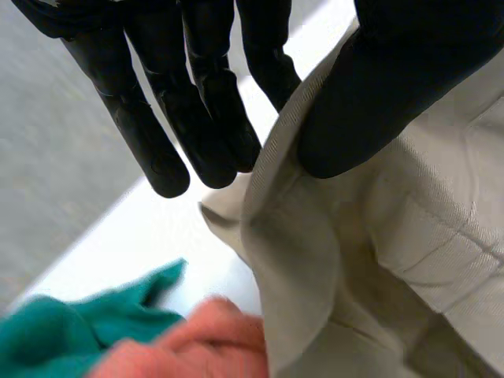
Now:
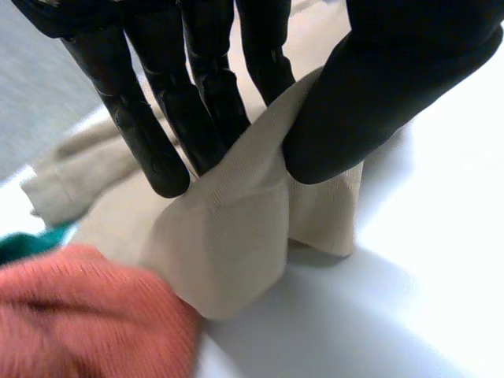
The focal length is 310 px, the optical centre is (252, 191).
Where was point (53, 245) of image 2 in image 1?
[177, 281]
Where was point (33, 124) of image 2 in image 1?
[128, 162]
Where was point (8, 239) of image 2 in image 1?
[152, 280]
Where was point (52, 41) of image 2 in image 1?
hidden
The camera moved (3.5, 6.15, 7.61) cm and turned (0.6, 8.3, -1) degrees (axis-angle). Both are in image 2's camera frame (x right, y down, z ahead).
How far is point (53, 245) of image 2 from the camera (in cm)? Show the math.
Same point in image 1: (177, 281)
Lens distortion: small
Without the rotation = (177, 281) rotated by (-0.6, -8.3, 1) degrees = (125, 287)
Disparity in x = 125 - 53 = 72 px
Pixels from centre = 125 - 252 = -127 px
Depth = (focal length * move right - pixels from centre * move ahead) / disparity = (310 * 3.5 - (-127) * 7.61) / 72 = (1085 - (-966.47)) / 72 = 2051.47 / 72 = 28.5 cm
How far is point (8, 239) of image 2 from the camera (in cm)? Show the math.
Same point in image 1: (152, 280)
Lens distortion: small
Without the rotation = (152, 280) rotated by (-0.6, -8.3, 1) degrees = (97, 287)
Disparity in x = 97 - 8 = 89 px
Pixels from centre = 97 - 252 = -155 px
Depth = (focal length * move right - pixels from centre * move ahead) / disparity = (310 * 3.5 - (-155) * 7.61) / 89 = (1085 - (-1179.55)) / 89 = 2264.55 / 89 = 25.4 cm
